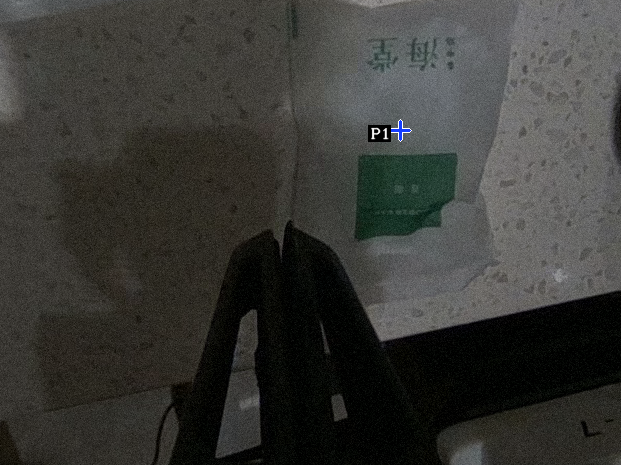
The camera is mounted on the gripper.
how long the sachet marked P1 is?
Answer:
3.6 inches.
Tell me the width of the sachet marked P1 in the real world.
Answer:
2.3 inches.
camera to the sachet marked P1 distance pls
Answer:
7.6 inches.
